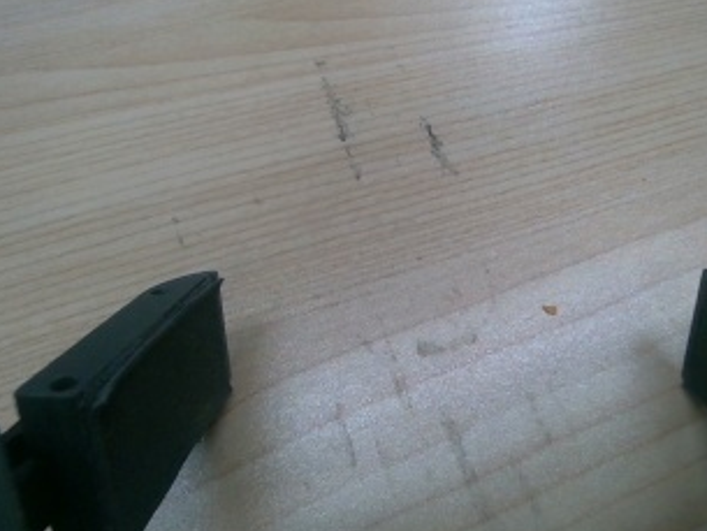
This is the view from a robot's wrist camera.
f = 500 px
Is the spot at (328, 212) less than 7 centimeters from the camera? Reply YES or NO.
NO
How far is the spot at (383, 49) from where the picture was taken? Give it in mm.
140 millimeters
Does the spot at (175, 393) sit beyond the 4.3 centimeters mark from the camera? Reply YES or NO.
YES
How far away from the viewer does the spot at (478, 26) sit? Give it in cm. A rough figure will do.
14 centimeters
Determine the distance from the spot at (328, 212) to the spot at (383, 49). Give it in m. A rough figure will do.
0.05 meters
